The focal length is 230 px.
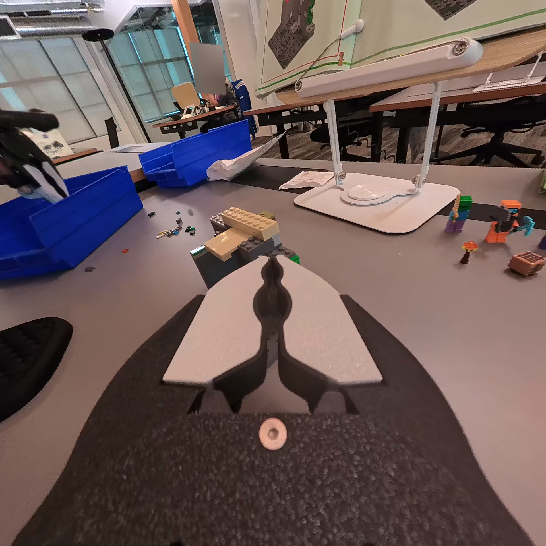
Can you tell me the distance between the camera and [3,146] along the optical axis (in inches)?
15.89

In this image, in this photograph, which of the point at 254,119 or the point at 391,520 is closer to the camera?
the point at 391,520

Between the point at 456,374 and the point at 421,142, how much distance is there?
257.0cm

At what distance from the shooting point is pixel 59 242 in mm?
383

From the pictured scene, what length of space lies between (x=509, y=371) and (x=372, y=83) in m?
0.325

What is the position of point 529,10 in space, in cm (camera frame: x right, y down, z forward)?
(21.2, -21.6, 18.9)

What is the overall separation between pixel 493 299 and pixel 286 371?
226 mm

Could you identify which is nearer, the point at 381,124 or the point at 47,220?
the point at 47,220

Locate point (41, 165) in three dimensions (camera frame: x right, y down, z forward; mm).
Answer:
(-465, -217, 461)

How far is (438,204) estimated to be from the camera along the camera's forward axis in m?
0.327

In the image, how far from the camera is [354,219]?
13.35 inches

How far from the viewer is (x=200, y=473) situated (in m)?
0.044

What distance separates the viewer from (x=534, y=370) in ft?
0.503

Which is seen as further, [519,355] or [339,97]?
[339,97]

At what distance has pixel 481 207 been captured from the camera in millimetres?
308

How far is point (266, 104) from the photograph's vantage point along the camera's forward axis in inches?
187.51

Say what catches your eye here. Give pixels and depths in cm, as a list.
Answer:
- brown block [527, 261]: 20.3 cm
- instruction sheet [310, 35]: 30.4 cm
- white stand [381, 200]: 35.8 cm

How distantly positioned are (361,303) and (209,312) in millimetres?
177
